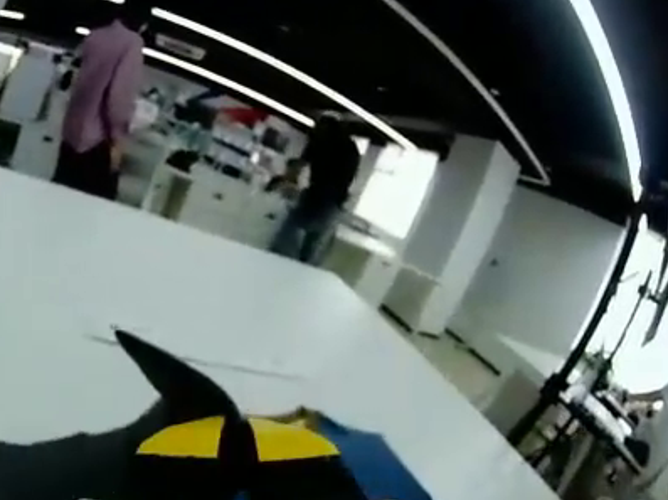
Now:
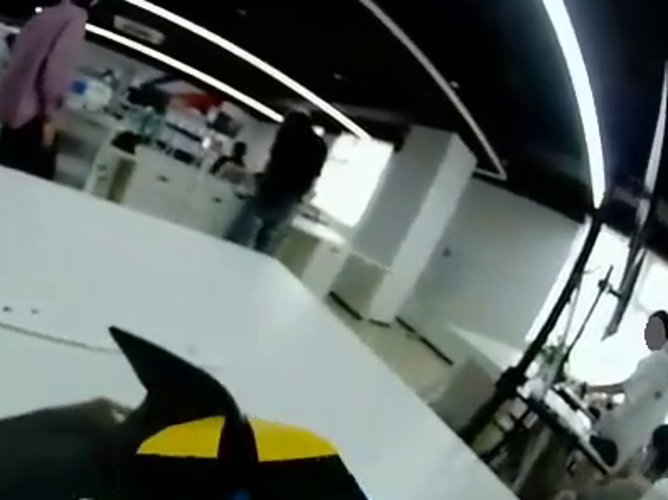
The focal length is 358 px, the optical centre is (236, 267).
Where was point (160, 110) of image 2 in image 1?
[207, 125]
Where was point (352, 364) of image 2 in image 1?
[410, 374]
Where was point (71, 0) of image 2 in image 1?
[123, 24]
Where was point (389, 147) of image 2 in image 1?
[434, 156]
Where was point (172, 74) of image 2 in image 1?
[215, 90]
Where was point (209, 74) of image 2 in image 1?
[253, 89]
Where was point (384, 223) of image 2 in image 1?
[432, 234]
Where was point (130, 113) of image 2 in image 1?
[177, 130]
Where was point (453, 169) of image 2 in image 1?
[498, 177]
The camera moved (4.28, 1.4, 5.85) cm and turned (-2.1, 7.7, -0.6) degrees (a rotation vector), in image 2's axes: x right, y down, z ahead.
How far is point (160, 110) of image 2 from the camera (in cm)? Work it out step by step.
Same point in image 1: (207, 125)
Lens distortion: too large to triangulate
Estimated depth: about 549.0 cm
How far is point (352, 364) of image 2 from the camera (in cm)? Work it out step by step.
Same point in image 1: (410, 374)
Lens distortion: too large to triangulate
Estimated depth: about 63.1 cm
